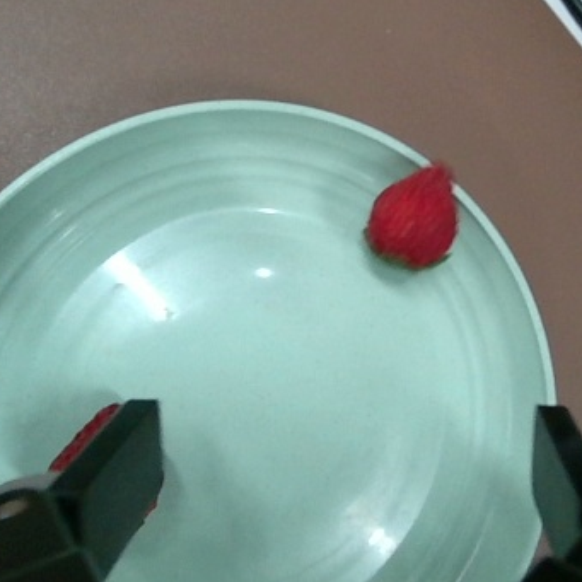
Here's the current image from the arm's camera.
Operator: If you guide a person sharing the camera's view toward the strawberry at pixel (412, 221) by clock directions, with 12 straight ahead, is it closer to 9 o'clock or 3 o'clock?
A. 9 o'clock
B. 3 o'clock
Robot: B
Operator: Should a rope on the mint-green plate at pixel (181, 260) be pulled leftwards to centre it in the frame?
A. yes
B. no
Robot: B
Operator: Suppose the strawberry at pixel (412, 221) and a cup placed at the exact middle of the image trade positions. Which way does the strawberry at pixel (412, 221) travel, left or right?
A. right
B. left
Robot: B
